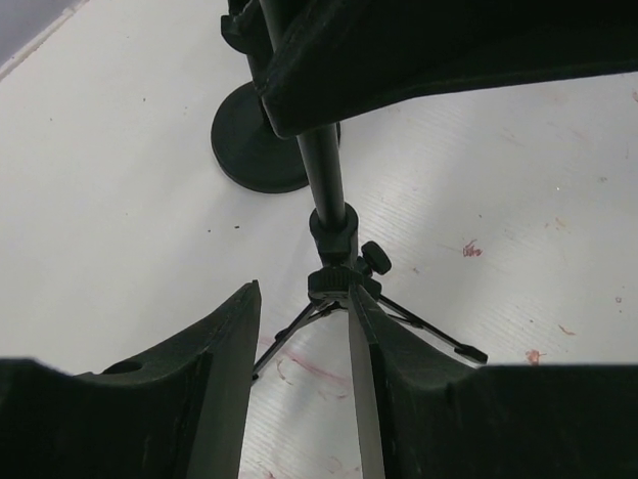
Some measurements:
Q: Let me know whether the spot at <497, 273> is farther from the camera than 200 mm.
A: yep
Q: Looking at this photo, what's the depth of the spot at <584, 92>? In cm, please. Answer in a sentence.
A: The range from the camera to the spot at <584, 92> is 37.9 cm.
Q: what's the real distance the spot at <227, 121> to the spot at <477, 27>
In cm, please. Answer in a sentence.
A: Measured in 3D, the distance from the spot at <227, 121> to the spot at <477, 27> is 31.8 cm.
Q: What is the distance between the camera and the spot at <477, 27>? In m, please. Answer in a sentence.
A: The camera is separated from the spot at <477, 27> by 0.068 m.
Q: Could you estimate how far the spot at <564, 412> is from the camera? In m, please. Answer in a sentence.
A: The estimated depth of the spot at <564, 412> from the camera is 0.031 m.
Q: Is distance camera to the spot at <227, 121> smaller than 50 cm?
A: yep
